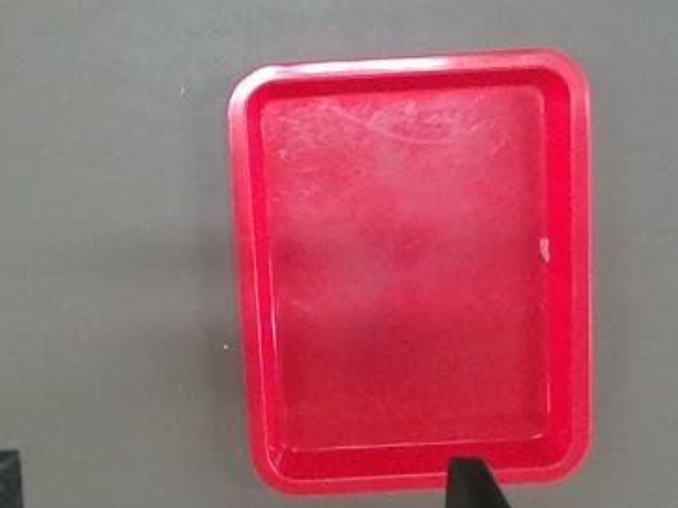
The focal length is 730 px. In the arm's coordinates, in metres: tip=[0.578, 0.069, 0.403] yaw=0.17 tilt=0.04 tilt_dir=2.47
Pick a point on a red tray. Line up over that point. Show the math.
Red tray: at (415, 191)
Going straight down, the gripper lands at: (282, 238)
Offset right in the picture ≈ 0.104 m
Offset up in the picture ≈ 0.036 m
Picture right, in the arm's axes = (cos(yaw), sin(yaw)) = (cos(0.17), sin(0.17)) = (0.986, 0.169)
Picture up, in the arm's axes = (-sin(yaw), cos(yaw)) = (-0.169, 0.986)
Move = offset right × picture right + offset up × picture up = 0.104 × (0.986, 0.169) + 0.036 × (-0.169, 0.986) = (0.096, 0.053) m
New position = tip + move = (0.578, 0.069) + (0.096, 0.053) = (0.674, 0.122) m
Length of the move = √(0.096² + 0.053²) = 0.110 m
Lined up before moving (within 0.02 m)? 0.110 ≥ 0.02, so no
